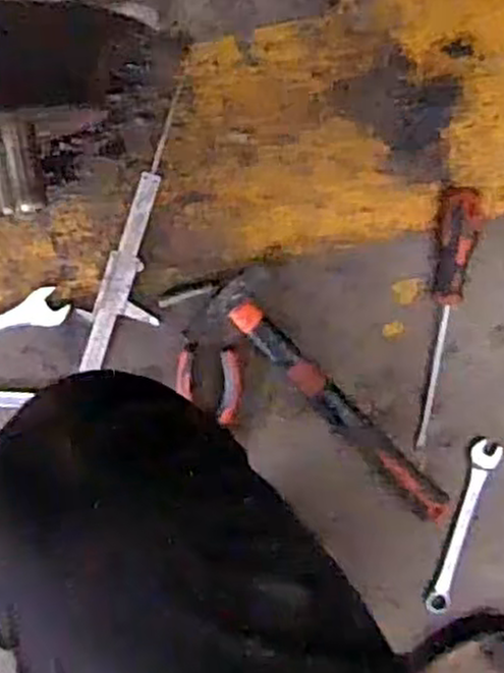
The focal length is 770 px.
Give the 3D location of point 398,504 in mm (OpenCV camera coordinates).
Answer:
(132, 151, 721)

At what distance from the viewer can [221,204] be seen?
66.7 centimetres

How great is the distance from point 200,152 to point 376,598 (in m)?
0.426

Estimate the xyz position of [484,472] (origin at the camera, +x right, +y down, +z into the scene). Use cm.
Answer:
(21.2, 12.4, 72.8)

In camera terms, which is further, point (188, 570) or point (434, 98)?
point (434, 98)

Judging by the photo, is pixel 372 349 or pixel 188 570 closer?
pixel 188 570

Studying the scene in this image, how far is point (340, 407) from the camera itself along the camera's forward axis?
70.8 cm

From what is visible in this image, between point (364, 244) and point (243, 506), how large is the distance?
345 mm

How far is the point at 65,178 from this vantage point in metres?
0.646

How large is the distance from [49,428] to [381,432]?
1.362 feet

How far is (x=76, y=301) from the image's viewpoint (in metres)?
0.669

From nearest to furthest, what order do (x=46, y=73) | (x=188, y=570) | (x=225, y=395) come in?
1. (x=188, y=570)
2. (x=46, y=73)
3. (x=225, y=395)

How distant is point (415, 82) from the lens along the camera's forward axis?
66.3 cm

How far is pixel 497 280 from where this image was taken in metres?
0.711

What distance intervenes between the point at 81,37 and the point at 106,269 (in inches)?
7.67

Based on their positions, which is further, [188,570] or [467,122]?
[467,122]

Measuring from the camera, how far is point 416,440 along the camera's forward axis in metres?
0.722

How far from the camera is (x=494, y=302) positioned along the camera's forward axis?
0.715 m

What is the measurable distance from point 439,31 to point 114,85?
28.2 cm

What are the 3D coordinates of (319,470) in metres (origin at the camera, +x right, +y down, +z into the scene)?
(0.059, 0.119, 0.705)

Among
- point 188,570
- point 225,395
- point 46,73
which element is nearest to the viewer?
point 188,570

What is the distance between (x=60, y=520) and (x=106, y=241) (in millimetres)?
344

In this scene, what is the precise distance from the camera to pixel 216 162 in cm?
66.0
